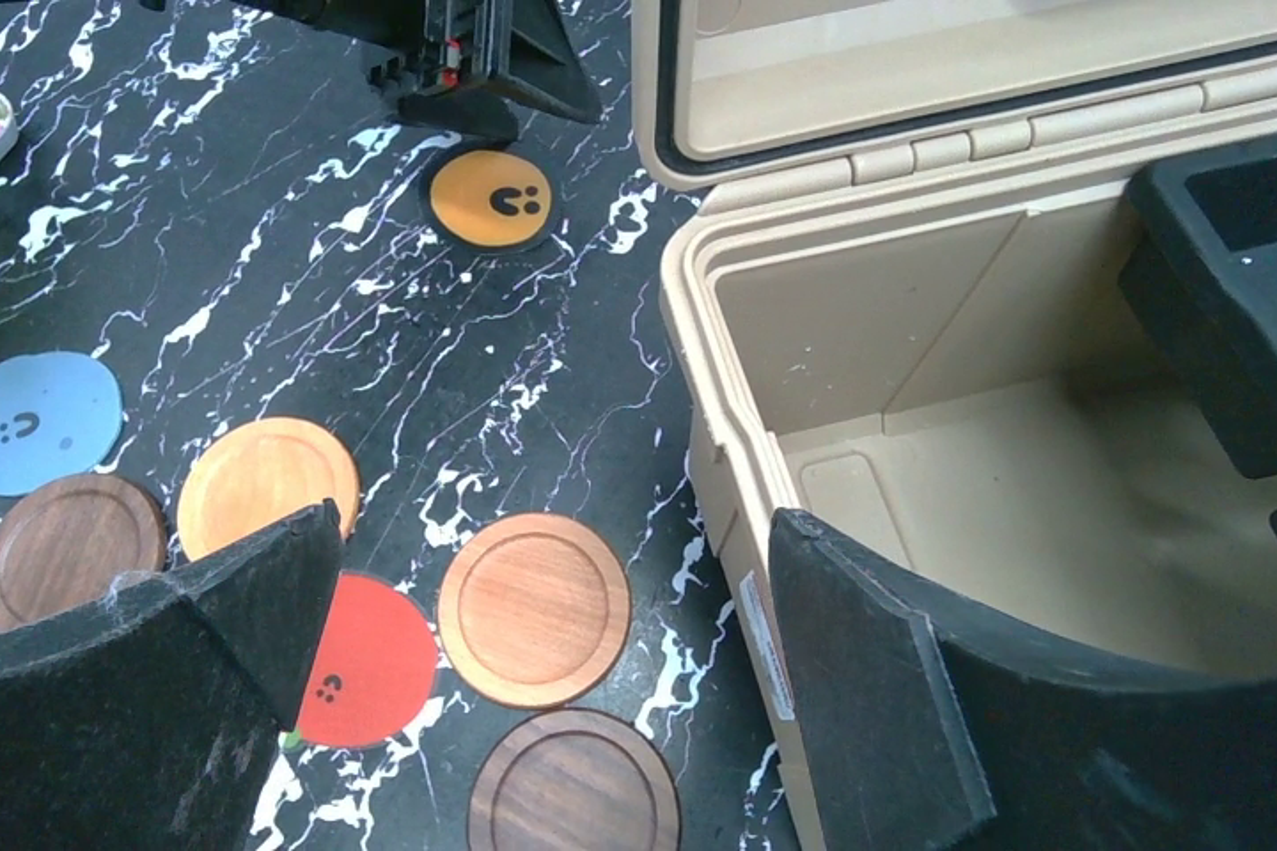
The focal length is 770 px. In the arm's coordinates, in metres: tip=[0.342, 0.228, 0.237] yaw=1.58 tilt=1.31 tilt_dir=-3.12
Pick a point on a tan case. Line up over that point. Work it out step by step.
Tan case: pixel (939, 399)
Where the gripper would land: (593, 674)
Gap right in the image ≈ 0.174 m
Gap up in the image ≈ 0.125 m
Image right, in the arm's axes = (cos(yaw), sin(yaw)) = (cos(1.58), sin(1.58)) = (-0.009, 1.000)
Image up, in the arm's axes = (-sin(yaw), cos(yaw)) = (-1.000, -0.009)
Move = gap right × image right + gap up × image up = 0.174 × (-0.009, 1.000) + 0.125 × (-1.000, -0.009) = (-0.127, 0.173) m
Target = tip + move = (0.342, 0.228) + (-0.127, 0.173) = (0.215, 0.401) m
Distance to move = √((-0.127)² + 0.173²) = 0.215 m
Lined up before the move (within 0.02 m)? 0.215 ≥ 0.02, so no
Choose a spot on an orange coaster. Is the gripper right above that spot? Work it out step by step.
Orange coaster: pixel (532, 619)
Where the gripper would land: (593, 674)
Gap right in the image ≈ -0.027 m
Gap up in the image ≈ 0.025 m
Image right, in the arm's axes = (cos(yaw), sin(yaw)) = (cos(1.58), sin(1.58)) = (-0.009, 1.000)
Image up, in the arm's axes = (-sin(yaw), cos(yaw)) = (-1.000, -0.009)
Move = gap right × image right + gap up × image up = -0.027 × (-0.009, 1.000) + 0.025 × (-1.000, -0.009) = (-0.025, -0.027) m
Target = tip + move = (0.342, 0.228) + (-0.025, -0.027) = (0.317, 0.201) m
Distance to move = √((-0.025)² + (-0.027)²) = 0.037 m
Lined up (within 0.02 m)? 0.037 ≥ 0.02, so no
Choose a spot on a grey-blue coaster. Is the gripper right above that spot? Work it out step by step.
Grey-blue coaster: pixel (41, 408)
Where the gripper would land: (593, 674)
Gap right in the image ≈ -0.294 m
Gap up in the image ≈ 0.142 m
Image right, in the arm's axes = (cos(yaw), sin(yaw)) = (cos(1.58), sin(1.58)) = (-0.009, 1.000)
Image up, in the arm's axes = (-sin(yaw), cos(yaw)) = (-1.000, -0.009)
Move = gap right × image right + gap up × image up = -0.294 × (-0.009, 1.000) + 0.142 × (-1.000, -0.009) = (-0.139, -0.295) m
Target = tip + move = (0.342, 0.228) + (-0.139, -0.295) = (0.203, -0.067) m
Distance to move = √((-0.139)² + (-0.295)²) = 0.326 m
Lined up (within 0.02 m)? 0.326 ≥ 0.02, so no
